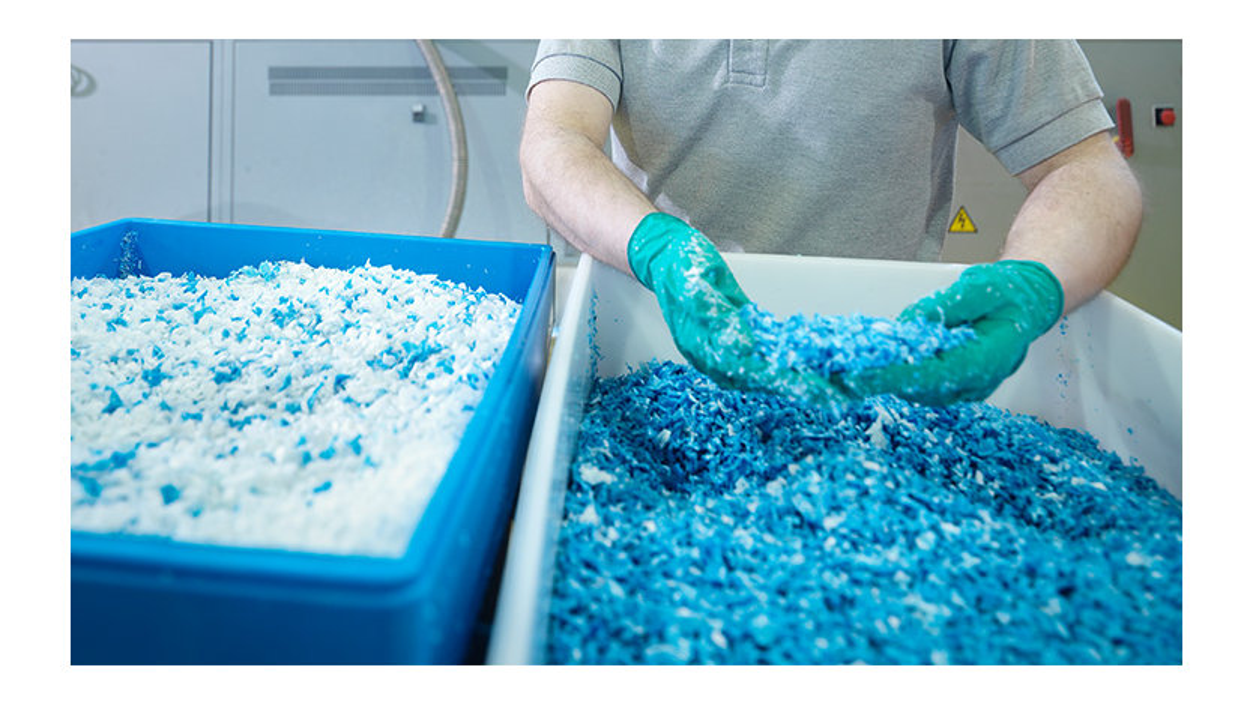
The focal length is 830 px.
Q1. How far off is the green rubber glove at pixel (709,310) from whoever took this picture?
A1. 675 millimeters

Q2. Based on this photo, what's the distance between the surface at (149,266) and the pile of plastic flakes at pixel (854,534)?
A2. 842 millimeters

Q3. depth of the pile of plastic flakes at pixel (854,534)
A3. 572 millimeters

